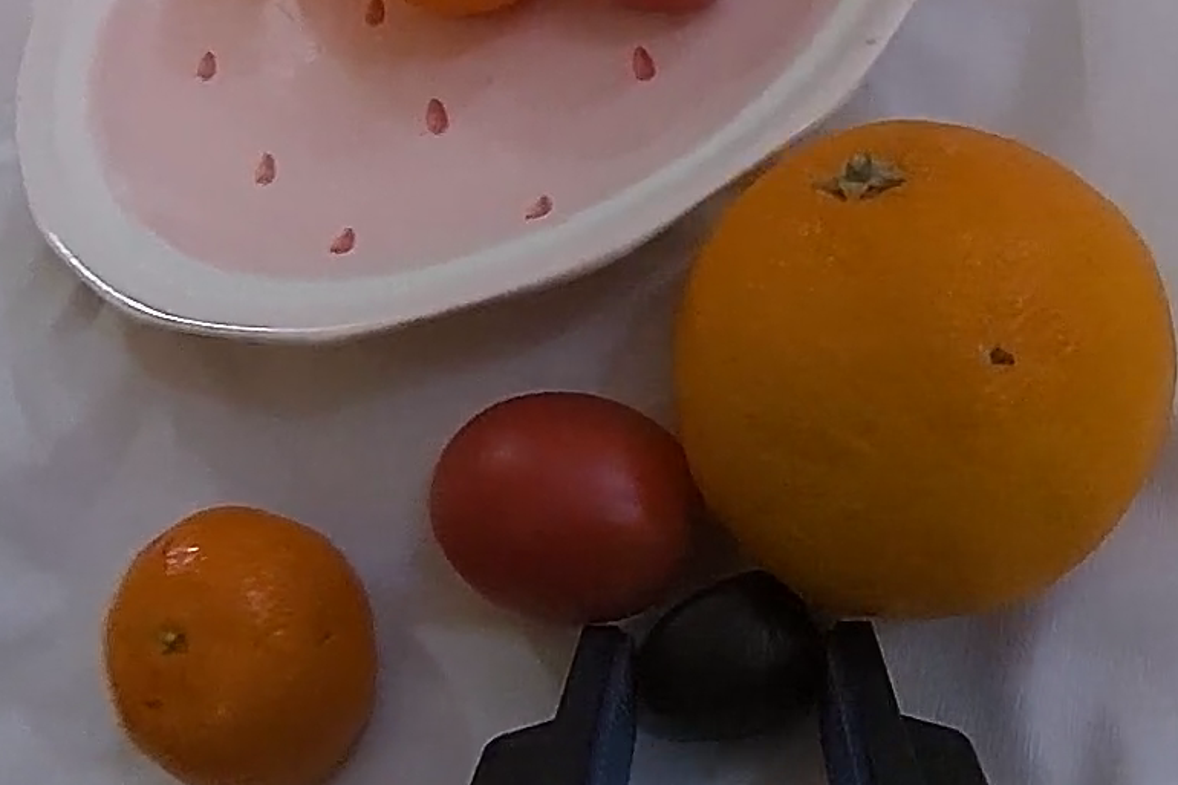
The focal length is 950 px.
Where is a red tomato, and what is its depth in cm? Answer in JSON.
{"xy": [565, 501], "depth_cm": 11.6}
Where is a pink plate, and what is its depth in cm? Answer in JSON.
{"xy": [397, 305], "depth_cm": 12.3}
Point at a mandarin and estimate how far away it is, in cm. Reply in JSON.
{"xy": [239, 649], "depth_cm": 11.1}
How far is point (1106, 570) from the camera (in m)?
0.119
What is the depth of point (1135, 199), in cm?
13.4
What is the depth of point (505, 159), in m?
0.159
